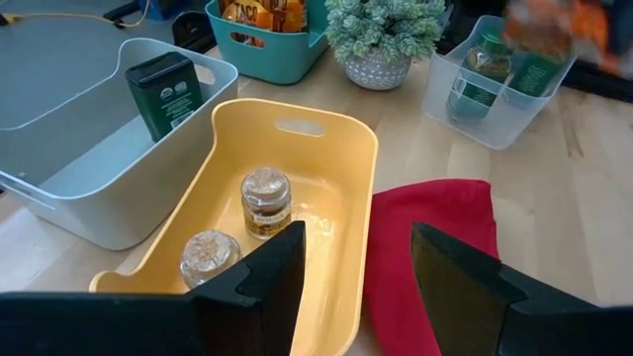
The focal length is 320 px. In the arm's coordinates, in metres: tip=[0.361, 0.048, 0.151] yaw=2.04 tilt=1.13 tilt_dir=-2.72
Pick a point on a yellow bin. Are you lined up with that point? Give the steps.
Yellow bin: at (336, 168)
Going straight down, the gripper lands: below the picture
Offset right in the picture ≈ 0.017 m
Offset up in the picture ≈ 0.163 m
Picture right, in the arm's axes = (cos(yaw), sin(yaw)) = (cos(2.04), sin(2.04)) = (-0.452, 0.892)
Picture up, in the arm's axes = (-sin(yaw), cos(yaw)) = (-0.892, -0.452)
Move = offset right × picture right + offset up × picture up = 0.017 × (-0.452, 0.892) + 0.163 × (-0.892, -0.452) = (-0.153, -0.059) m
New position = tip + move = (0.361, 0.048) + (-0.153, -0.059) = (0.208, -0.011) m
Length of the move = √((-0.153)² + (-0.059)²) = 0.164 m
Lined up (within 0.02 m)? 0.164 ≥ 0.02, so no
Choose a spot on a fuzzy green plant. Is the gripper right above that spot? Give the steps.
Fuzzy green plant: at (385, 31)
Going straight down, the gripper lands: below the picture
Offset right in the picture ≈ 0.073 m
Offset up in the picture ≈ 0.335 m
Picture right, in the arm's axes = (cos(yaw), sin(yaw)) = (cos(2.04), sin(2.04)) = (-0.452, 0.892)
Picture up, in the arm's axes = (-sin(yaw), cos(yaw)) = (-0.892, -0.452)
Move = offset right × picture right + offset up × picture up = 0.073 × (-0.452, 0.892) + 0.335 × (-0.892, -0.452) = (-0.332, -0.086) m
New position = tip + move = (0.361, 0.048) + (-0.332, -0.086) = (0.029, -0.038) m
Length of the move = √((-0.332)² + (-0.086)²) = 0.343 m
Lined up (within 0.02 m)? 0.343 ≥ 0.02, so no
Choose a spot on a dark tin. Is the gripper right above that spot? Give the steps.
Dark tin: at (165, 91)
Going straight down, the gripper lands: below the picture
Offset right in the picture ≈ -0.151 m
Offset up in the picture ≈ 0.211 m
Picture right, in the arm's axes = (cos(yaw), sin(yaw)) = (cos(2.04), sin(2.04)) = (-0.452, 0.892)
Picture up, in the arm's axes = (-sin(yaw), cos(yaw)) = (-0.892, -0.452)
Move = offset right × picture right + offset up × picture up = -0.151 × (-0.452, 0.892) + 0.211 × (-0.892, -0.452) = (-0.120, -0.230) m
New position = tip + move = (0.361, 0.048) + (-0.120, -0.230) = (0.241, -0.182) m
Length of the move = √((-0.120)² + (-0.230)²) = 0.259 m
Lined up (within 0.02 m)? 0.259 ≥ 0.02, so no
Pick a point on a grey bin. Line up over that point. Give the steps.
Grey bin: at (90, 168)
Going straight down, the gripper lands: below the picture
Offset right in the picture ≈ -0.228 m
Offset up in the picture ≈ 0.168 m
Picture right, in the arm's axes = (cos(yaw), sin(yaw)) = (cos(2.04), sin(2.04)) = (-0.452, 0.892)
Picture up, in the arm's axes = (-sin(yaw), cos(yaw)) = (-0.892, -0.452)
Move = offset right × picture right + offset up × picture up = -0.228 × (-0.452, 0.892) + 0.168 × (-0.892, -0.452) = (-0.047, -0.279) m
New position = tip + move = (0.361, 0.048) + (-0.047, -0.279) = (0.314, -0.231) m
Length of the move = √((-0.047)² + (-0.279)²) = 0.283 m
Lined up before moving (within 0.02 m)? 0.283 ≥ 0.02, so no
